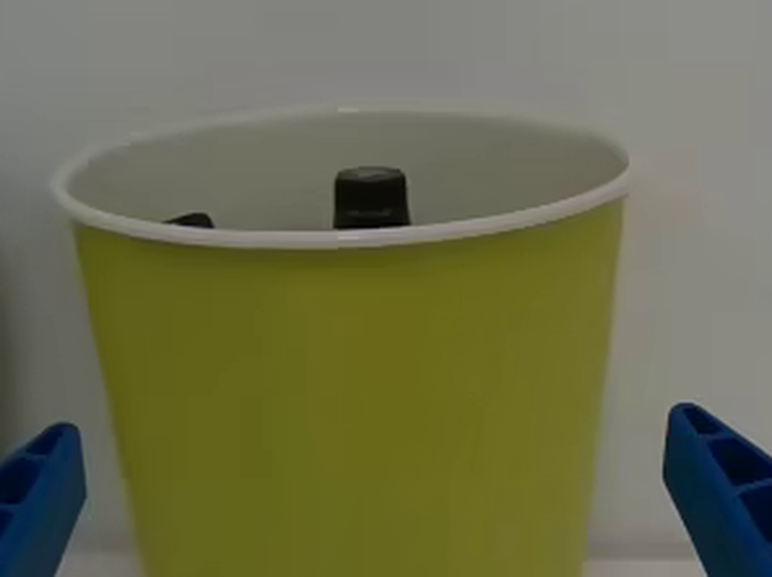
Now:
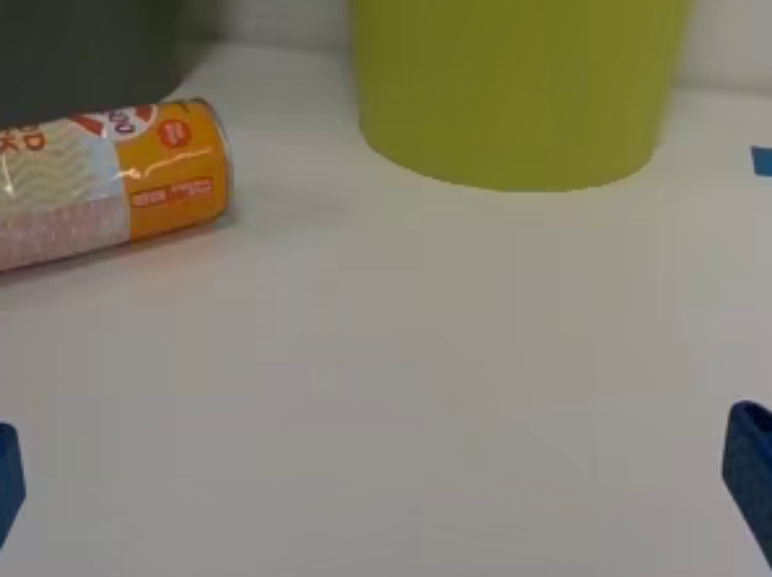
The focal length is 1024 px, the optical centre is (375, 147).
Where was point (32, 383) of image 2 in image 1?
out of view
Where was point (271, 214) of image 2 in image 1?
out of view
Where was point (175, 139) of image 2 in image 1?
out of view
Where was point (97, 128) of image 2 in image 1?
out of view
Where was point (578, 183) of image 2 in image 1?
out of view
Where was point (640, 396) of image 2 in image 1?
out of view
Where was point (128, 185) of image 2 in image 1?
out of view
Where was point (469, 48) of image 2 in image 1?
out of view
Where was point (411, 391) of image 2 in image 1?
out of view
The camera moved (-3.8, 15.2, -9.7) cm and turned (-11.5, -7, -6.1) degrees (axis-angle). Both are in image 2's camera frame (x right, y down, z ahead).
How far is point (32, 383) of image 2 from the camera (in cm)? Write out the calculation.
In image 1: out of view, so can't triangulate
Estimated depth ≈ 33.3 cm
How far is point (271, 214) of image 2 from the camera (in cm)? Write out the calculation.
In image 1: out of view, so can't triangulate
Estimated depth ≈ 44.9 cm
